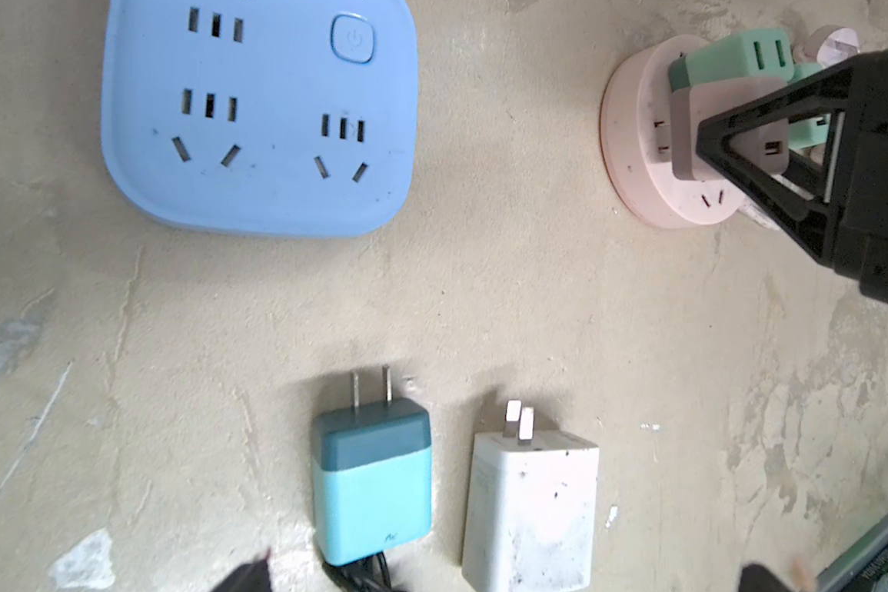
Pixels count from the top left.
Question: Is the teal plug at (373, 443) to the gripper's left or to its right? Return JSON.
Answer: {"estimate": "left"}

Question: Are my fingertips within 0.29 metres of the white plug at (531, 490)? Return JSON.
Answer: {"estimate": true}

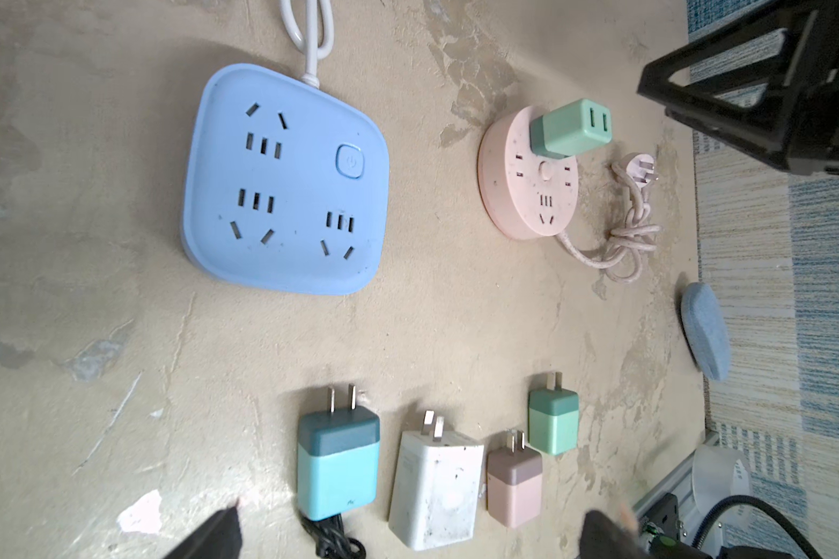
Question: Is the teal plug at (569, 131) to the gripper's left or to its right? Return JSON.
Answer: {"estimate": "right"}

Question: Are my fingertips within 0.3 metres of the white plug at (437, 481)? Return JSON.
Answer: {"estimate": true}

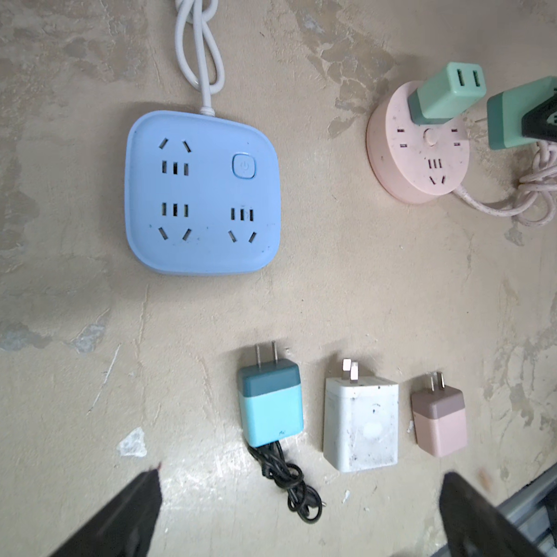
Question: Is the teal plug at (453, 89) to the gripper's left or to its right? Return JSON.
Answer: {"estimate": "right"}

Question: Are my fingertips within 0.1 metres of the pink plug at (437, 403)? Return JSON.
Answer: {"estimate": false}

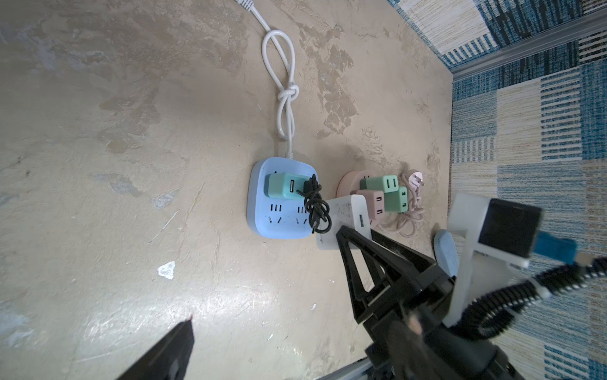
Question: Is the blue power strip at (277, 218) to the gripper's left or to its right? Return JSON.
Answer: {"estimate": "left"}

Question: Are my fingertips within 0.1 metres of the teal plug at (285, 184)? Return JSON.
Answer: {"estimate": false}

